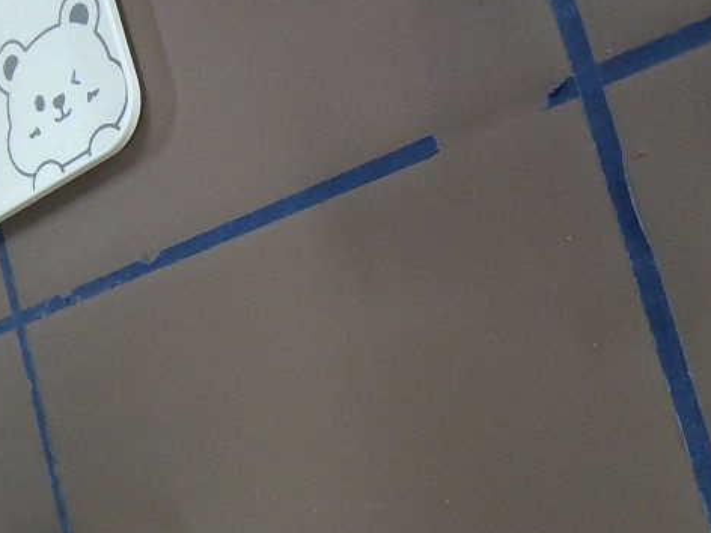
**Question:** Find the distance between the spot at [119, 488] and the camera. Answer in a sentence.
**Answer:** From where the picture was taken, the spot at [119, 488] is about 44.1 cm away.

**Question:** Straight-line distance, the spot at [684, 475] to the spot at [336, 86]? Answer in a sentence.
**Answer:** The real-world distance between the spot at [684, 475] and the spot at [336, 86] is approximately 24.0 cm.

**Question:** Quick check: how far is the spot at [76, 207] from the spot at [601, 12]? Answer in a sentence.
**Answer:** Taking depth into account, the spot at [76, 207] and the spot at [601, 12] are 33.0 cm apart.

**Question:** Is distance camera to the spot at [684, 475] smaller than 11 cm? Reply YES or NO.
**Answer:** NO

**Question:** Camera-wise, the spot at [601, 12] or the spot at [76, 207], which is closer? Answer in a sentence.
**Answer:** Of the spot at [601, 12] and the spot at [76, 207], nearest the camera position is the spot at [601, 12].

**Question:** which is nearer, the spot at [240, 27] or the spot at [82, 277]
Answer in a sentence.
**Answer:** In the depth comparison of the spot at [240, 27] and the spot at [82, 277], the closer one is the spot at [240, 27].

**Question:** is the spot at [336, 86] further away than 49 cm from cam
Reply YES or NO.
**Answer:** NO

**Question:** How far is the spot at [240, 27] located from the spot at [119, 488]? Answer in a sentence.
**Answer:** In the real scene, the spot at [240, 27] and the spot at [119, 488] are separated by 28.7 cm, point to point.

